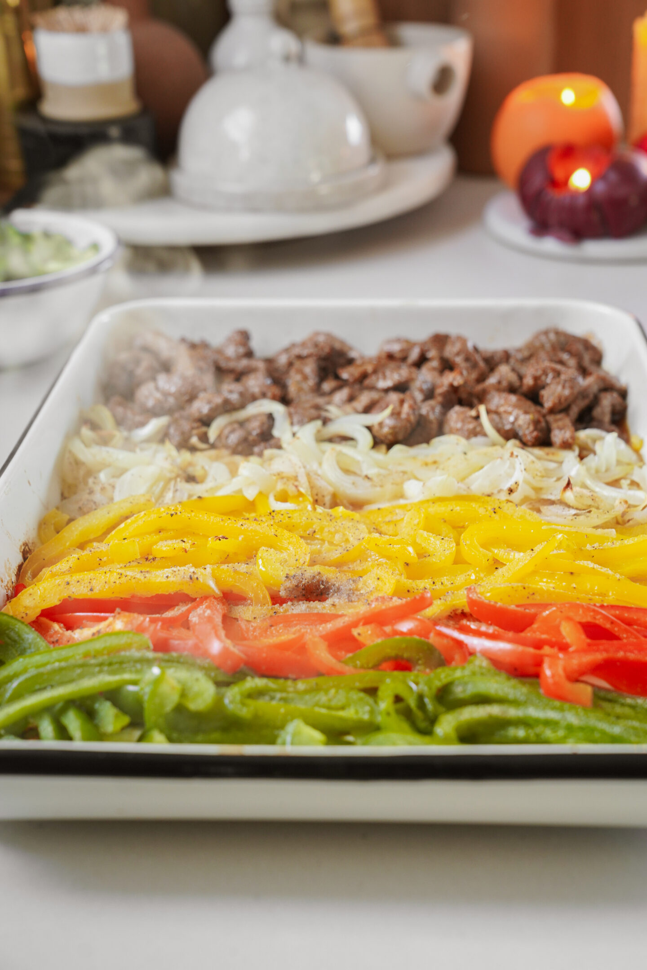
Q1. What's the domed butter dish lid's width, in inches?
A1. 5.1 in

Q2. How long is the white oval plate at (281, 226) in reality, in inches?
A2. 9.8 in

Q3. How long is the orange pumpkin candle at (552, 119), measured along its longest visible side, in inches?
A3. 3.9 in

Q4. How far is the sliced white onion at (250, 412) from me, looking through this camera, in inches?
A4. 28.3 in

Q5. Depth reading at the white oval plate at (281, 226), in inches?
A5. 35.7 in

